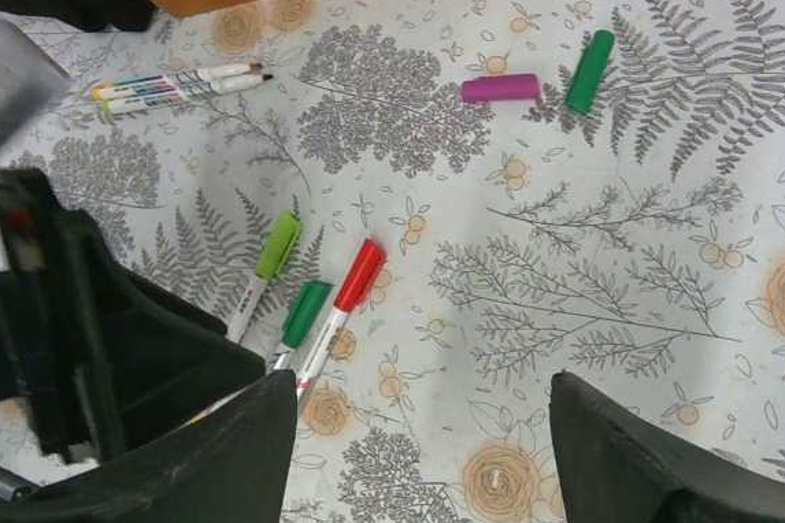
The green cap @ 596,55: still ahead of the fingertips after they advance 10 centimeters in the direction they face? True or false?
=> true
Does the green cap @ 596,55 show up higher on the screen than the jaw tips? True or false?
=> true
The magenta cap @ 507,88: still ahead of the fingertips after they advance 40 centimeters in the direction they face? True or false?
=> false
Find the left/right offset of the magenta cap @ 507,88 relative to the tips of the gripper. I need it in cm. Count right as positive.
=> 4.3
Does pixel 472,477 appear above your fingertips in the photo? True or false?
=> false
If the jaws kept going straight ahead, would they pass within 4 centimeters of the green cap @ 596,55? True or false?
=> false
